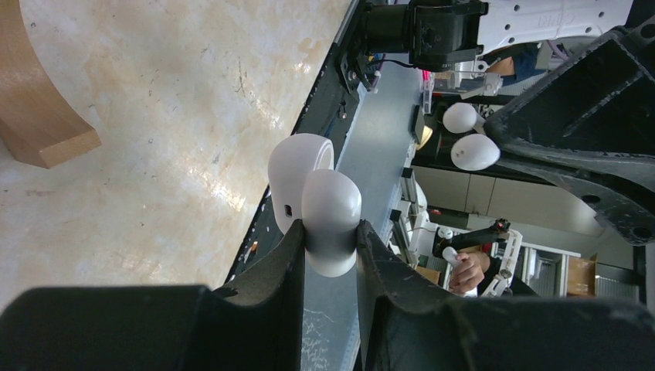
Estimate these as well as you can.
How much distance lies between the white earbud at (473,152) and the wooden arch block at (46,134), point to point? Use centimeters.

I'd say 17.5 cm.

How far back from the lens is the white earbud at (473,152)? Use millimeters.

Roughly 128 mm from the viewpoint.

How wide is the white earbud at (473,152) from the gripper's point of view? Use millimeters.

I'd estimate 19 mm.

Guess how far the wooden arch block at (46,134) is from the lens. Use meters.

0.139 m or so.

